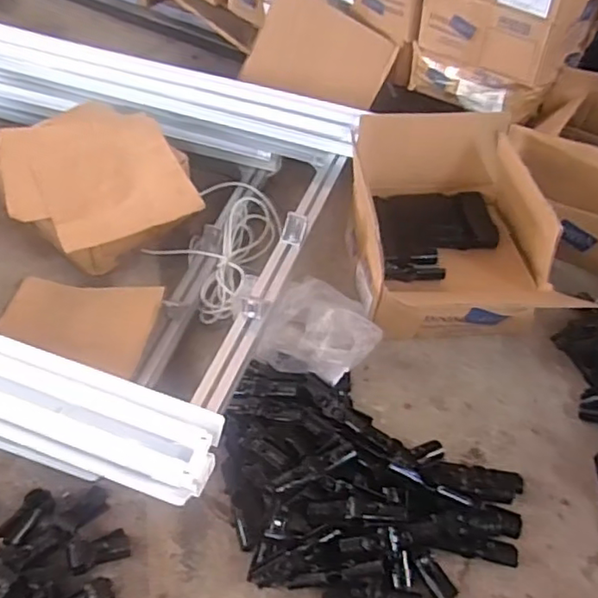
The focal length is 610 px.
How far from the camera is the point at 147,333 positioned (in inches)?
38.38

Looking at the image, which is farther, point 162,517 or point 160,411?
point 162,517

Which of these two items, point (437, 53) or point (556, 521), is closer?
point (556, 521)

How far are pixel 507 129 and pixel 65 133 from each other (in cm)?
87.6

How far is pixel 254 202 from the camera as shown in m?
1.257

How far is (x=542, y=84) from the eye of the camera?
1.313 meters

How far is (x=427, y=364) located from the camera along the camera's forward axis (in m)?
1.093

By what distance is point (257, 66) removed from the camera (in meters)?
1.417

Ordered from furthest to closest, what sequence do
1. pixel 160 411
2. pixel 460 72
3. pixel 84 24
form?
pixel 84 24
pixel 460 72
pixel 160 411

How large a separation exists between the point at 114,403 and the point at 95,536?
197mm

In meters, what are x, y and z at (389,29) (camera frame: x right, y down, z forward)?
(0.204, -0.608, 1.399)

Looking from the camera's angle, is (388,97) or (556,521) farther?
(388,97)

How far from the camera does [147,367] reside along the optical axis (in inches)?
38.50

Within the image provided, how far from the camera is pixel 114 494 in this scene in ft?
2.811

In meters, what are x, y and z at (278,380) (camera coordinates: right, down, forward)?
(-0.033, 0.130, 0.958)

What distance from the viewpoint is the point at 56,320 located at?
1.025 m

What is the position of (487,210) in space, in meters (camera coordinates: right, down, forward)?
(0.375, -0.174, 1.228)

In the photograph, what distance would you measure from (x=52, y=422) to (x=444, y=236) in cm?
73.1

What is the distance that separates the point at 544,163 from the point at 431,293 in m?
0.401

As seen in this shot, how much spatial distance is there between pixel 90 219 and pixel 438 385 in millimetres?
678

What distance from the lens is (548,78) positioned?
132.7 centimetres

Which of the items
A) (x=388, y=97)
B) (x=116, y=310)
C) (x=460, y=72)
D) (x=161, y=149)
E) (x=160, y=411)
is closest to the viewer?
(x=160, y=411)

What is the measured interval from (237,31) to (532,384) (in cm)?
119.8
